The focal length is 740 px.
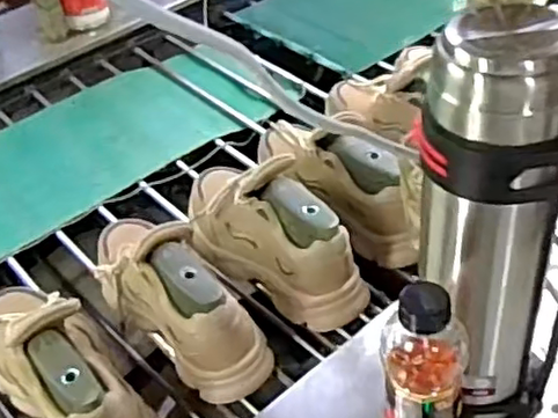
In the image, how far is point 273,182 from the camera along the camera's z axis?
2.792 feet

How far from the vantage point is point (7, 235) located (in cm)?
107.1

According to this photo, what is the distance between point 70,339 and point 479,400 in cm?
39.3

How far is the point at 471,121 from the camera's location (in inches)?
20.13

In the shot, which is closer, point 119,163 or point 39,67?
point 119,163

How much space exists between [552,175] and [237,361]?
388mm

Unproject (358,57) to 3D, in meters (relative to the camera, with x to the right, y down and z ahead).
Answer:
(0.156, -0.297, 1.448)

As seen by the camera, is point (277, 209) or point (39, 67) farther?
point (39, 67)

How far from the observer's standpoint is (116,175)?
1.18m

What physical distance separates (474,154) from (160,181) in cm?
67.1

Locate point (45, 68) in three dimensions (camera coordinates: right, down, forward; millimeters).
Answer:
(-416, -250, 1330)

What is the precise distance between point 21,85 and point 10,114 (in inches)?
2.40

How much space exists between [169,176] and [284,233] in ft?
1.08

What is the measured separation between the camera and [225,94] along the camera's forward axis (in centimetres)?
128.3

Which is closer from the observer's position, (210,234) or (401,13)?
(210,234)

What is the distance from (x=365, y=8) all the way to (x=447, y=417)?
43.66 inches

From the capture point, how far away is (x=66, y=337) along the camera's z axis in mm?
722

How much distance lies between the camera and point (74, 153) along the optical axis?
1.21 metres

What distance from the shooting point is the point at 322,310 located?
84.8 centimetres

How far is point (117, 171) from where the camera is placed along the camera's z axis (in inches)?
46.73

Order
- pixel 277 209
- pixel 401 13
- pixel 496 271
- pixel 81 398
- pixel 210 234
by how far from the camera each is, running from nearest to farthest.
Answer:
pixel 496 271, pixel 81 398, pixel 277 209, pixel 210 234, pixel 401 13

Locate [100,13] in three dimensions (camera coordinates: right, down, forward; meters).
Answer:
(-0.330, -0.361, 1.375)

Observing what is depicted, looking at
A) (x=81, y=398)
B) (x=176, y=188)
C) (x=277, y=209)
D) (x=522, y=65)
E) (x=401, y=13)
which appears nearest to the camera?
(x=522, y=65)
